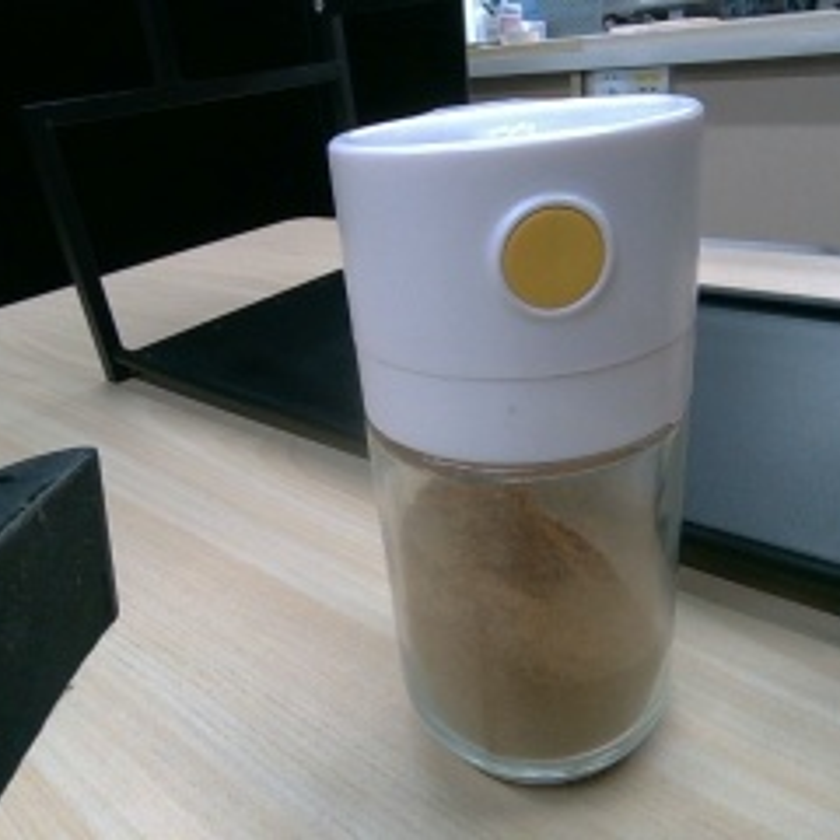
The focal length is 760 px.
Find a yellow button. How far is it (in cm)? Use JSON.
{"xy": [551, 257], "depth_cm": 11.4}
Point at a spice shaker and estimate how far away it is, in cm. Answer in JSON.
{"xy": [516, 201], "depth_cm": 11.1}
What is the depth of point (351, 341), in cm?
41.7
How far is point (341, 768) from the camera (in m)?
0.19
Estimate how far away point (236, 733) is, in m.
0.20
